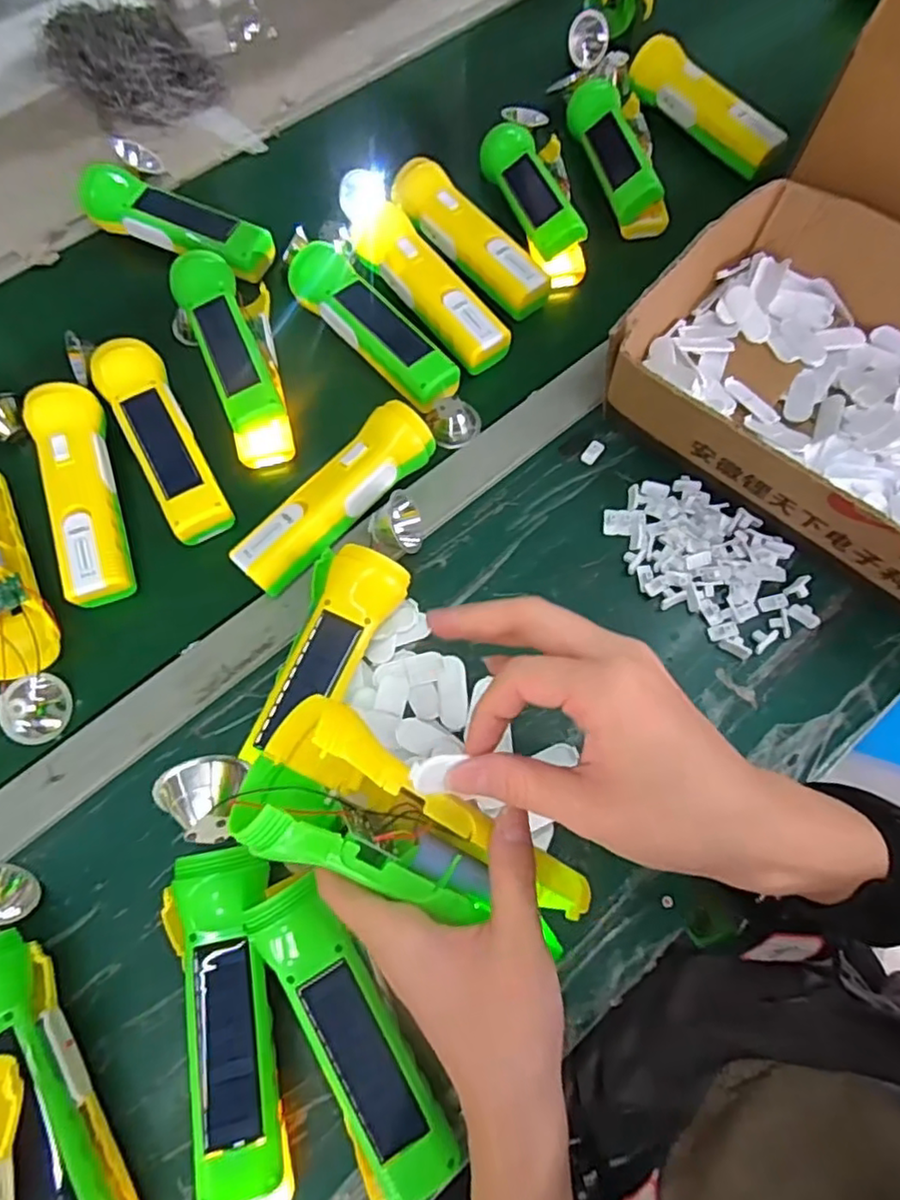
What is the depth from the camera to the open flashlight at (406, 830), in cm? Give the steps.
Opposite edges: (291, 711), (579, 918)
Physical size parallel to the image plane ≈ 15.5 cm
Size in the image = √((579 − 291)² + (918 − 711)²) = 355 px
Focal length ≈ 640 px
Depth = focal length × physical size / size in the image = 640 × 15.5 / 355 = 27.9 cm
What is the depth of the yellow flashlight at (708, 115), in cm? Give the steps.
Opposite edges: (636, 52), (765, 162)
Physical size parallel to the image plane ≈ 16.0 cm
Size in the image = √((765 − 636)² + (162 − 52)²) = 170 px
Depth = focal length × physical size / size in the image = 640 × 16.0 / 170 = 60.2 cm
